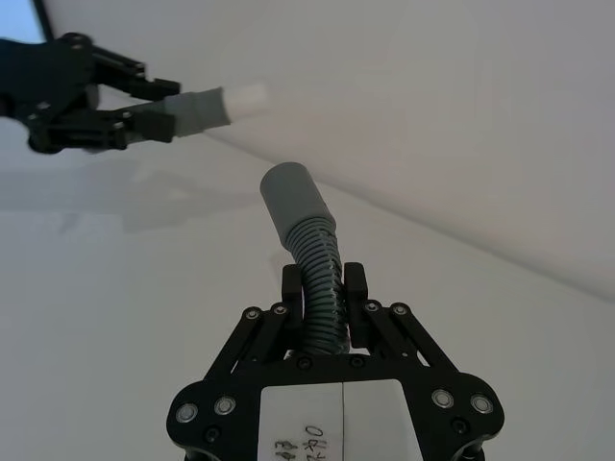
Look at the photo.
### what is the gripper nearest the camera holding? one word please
hose

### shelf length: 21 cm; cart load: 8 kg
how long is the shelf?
21 cm

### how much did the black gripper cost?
can't tell from the photo

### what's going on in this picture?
a black gripper is holding a ribbed grey hose with a smooth end over a pale surface, while another black gripper at the upper left holds a grey and white tube.

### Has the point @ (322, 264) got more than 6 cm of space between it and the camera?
Yes

